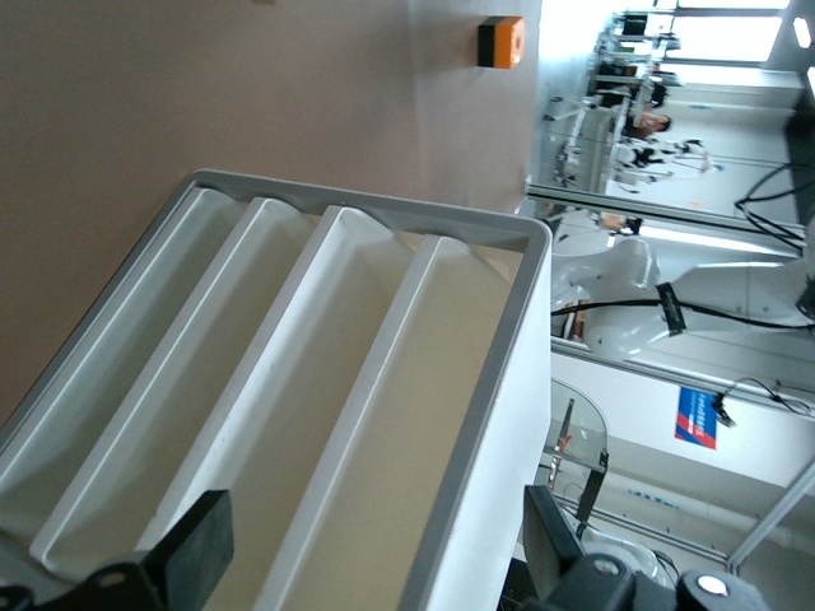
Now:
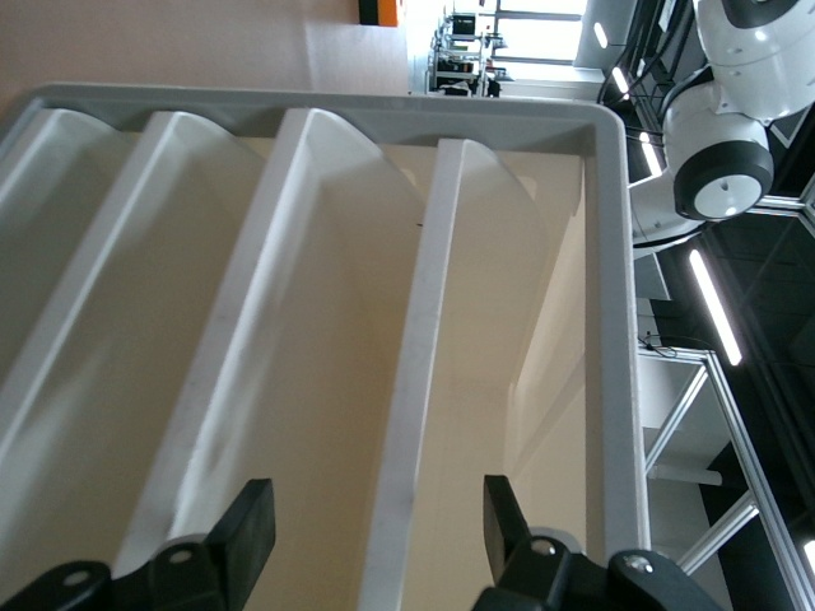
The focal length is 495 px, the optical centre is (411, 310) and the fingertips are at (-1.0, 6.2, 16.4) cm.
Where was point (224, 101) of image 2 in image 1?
[298, 192]
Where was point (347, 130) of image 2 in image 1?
[367, 221]
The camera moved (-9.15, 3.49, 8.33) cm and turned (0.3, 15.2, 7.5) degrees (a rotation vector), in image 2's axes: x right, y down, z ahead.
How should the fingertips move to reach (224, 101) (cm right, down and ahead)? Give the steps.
Match in image 1: (298, 192)
Lens distortion: small
Without the rotation = (298, 192) rotated by (-0.3, -15.2, -7.5) degrees = (131, 209)
Disparity in y = 209 - 101 = 108 px
Pixels from centre = 209 - 310 = -101 px
Depth = (focal length × move down - pixels from centre × move ahead) / disparity = (495 × 3.49 - (-101) × 8.33) / 108 = (1727.55 - (-841.33)) / 108 = 2568.88 / 108 = 23.8 cm
Right of the camera ≈ -9.1 cm
Down from the camera ≈ -10.2 cm
From the fingertips = (right, down, depth) - fingertips = (-9.1, -10.2, 23.8) - (-1.0, 6.2, 16.4) = (-8.1, -16.4, 7.4) cm
Would the fingertips close on that exact spot? no
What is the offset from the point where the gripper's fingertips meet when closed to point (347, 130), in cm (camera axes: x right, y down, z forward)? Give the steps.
Match in image 1: (367, 221)
Lens distortion: small
Without the rotation = (367, 221) rotated by (-0.3, -15.2, -7.5) degrees = (216, 234)
Disparity in x = 216 - 347 = -131 px
Pixels from centre = 216 - 411 = -195 px
Depth = (focal length × move right - pixels from centre × move ahead) / disparity = (495 × (-9.15) - (-195) × 8.33) / (-131) = (-4529.25 - (-1624.35)) / (-131) = -2904.9 / (-131) = 22.2 cm
Right of the camera = (x - centre x) × depth / focal length = (347 - 411) × 22.2 / 495 = -2.9 cm
Down from the camera = (y - centre y) × depth / focal length = (130 - 310) × 22.2 / 495 = -8.1 cm
From the fingertips = (right, down, depth) - fingertips = (-2.9, -8.1, 22.2) - (-1.0, 6.2, 16.4) = (-1.9, -14.3, 5.8) cm
Would the fingertips close on that exact spot? no
